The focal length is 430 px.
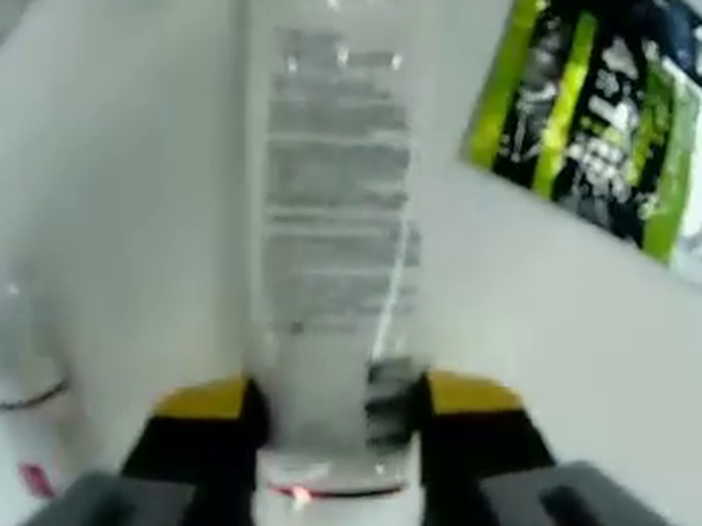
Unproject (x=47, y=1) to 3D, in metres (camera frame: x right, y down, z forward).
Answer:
(-0.123, -0.098, 0.112)

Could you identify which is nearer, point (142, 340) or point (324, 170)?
point (324, 170)

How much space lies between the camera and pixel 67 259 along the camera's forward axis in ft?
0.40

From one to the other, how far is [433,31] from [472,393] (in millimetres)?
108

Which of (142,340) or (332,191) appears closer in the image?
(332,191)

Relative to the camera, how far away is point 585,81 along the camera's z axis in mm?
121

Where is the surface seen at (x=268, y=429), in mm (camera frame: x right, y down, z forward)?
(-20, 43, 100)

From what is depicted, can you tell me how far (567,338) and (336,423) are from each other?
0.09 m

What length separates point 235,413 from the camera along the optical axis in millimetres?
88

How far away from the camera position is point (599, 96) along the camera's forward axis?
12.1cm

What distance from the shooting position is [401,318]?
10.2cm

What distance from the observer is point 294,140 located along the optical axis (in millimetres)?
102

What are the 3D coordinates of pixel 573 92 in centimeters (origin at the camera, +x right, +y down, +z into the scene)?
(7.7, -5.5, 12.1)

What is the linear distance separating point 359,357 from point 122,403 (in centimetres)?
9.1

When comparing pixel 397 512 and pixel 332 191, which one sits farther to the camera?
pixel 397 512

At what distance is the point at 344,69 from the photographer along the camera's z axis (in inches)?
4.12

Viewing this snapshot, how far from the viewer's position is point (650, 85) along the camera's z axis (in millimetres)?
122

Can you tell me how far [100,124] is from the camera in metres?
0.12

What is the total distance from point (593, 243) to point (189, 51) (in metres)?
0.15

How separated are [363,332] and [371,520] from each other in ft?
0.29

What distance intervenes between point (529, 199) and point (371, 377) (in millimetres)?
75
